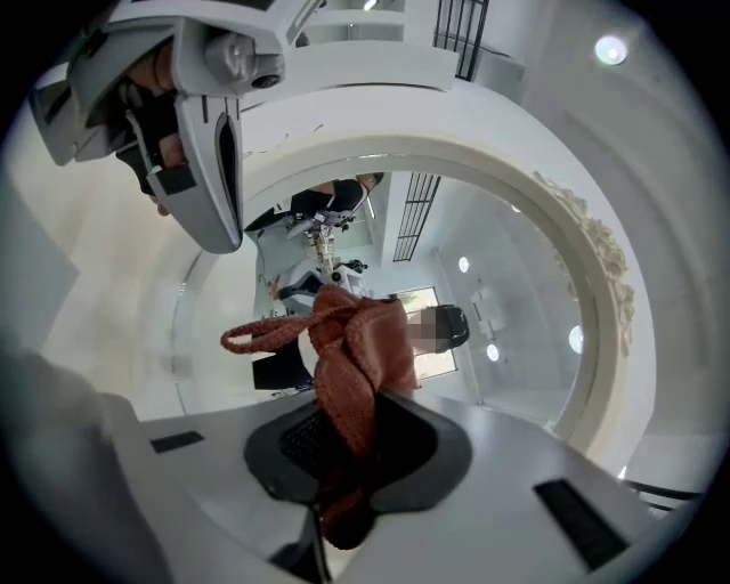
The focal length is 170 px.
depth of the spot at column 420, row 394
A rough figure will do. Use a full sentence. In this image, the depth of the spot at column 420, row 394 is roughly 3 in.
Identify whichever of the spot at column 295, row 189 and the spot at column 438, row 400 lies farther from the camera. Use a full sentence. Checking the spot at column 295, row 189 against the spot at column 438, row 400, the farther from the camera turns out to be the spot at column 295, row 189.
The spot at column 438, row 169 — depth? A rough figure will do. Use a full sentence. The range from the camera to the spot at column 438, row 169 is 9 in.
Nearer to camera: the spot at column 484, row 179, or the spot at column 262, row 414? Use a full sentence. Of the spot at column 262, row 414 and the spot at column 484, row 179, the one nearer the lens is the spot at column 262, row 414.
Does the spot at column 321, row 168 sit beyond the 3.6 in mark from the camera? (yes/no) yes
